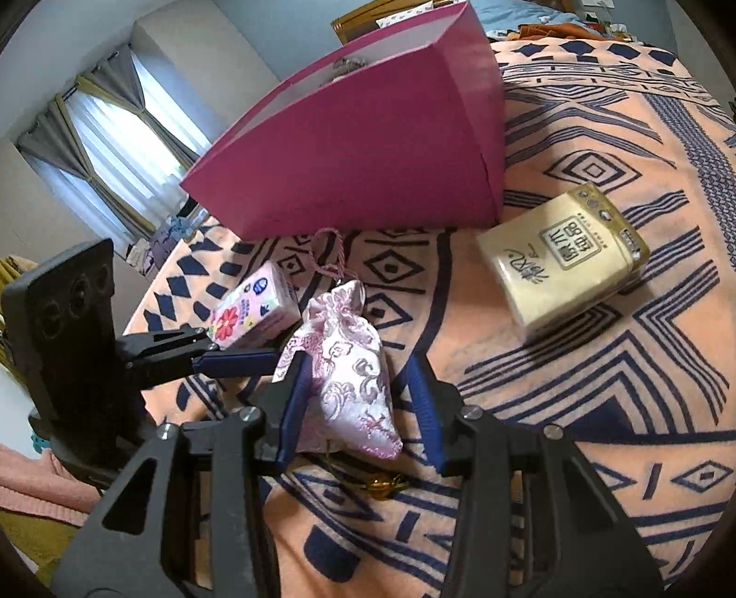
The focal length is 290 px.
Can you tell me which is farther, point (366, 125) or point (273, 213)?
point (273, 213)

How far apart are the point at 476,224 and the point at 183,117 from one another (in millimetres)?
3025

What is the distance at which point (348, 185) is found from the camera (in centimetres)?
16.6

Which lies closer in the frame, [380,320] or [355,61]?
[380,320]

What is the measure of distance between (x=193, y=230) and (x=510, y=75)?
596mm

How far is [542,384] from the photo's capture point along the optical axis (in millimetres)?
99

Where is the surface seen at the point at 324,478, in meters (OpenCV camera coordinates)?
(-0.020, 0.086, 0.115)

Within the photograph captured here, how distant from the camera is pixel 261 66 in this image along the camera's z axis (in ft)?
6.564

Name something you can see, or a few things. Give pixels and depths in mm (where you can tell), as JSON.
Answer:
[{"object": "cream tissue pack", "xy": [563, 264], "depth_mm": 95}, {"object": "small gold bell", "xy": [379, 486], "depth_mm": 104}, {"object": "curtained window", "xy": [113, 149]}]

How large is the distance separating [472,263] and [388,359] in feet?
0.221

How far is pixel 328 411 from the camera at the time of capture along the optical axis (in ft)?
0.357

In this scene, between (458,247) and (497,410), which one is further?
(458,247)

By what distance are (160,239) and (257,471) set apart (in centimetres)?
237.7

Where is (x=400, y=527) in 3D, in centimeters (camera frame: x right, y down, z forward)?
(1.5, 9.5, 9.0)

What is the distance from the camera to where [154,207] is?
193.0 cm

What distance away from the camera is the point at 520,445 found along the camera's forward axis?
0.212 ft

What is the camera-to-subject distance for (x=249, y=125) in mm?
298

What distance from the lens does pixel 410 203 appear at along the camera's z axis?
0.162 m
